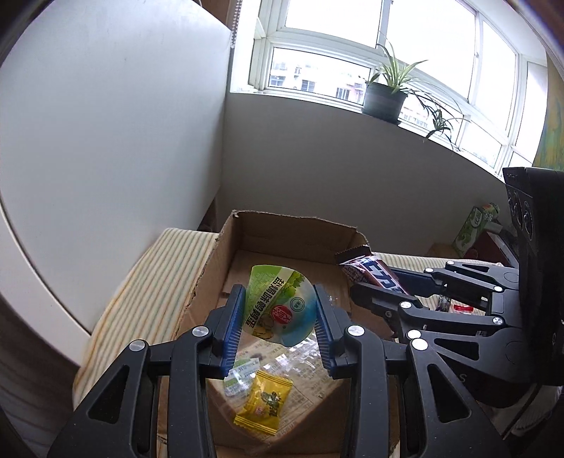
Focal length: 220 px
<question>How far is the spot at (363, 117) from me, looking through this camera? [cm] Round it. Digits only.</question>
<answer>55</answer>
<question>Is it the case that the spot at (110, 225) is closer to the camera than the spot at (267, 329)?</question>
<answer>Nope.</answer>
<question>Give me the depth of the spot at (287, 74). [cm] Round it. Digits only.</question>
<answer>107</answer>
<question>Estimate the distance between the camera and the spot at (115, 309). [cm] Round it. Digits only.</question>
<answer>18</answer>
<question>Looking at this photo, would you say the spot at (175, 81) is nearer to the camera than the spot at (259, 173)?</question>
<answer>Yep.</answer>
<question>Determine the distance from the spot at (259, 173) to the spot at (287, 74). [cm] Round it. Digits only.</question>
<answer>88</answer>
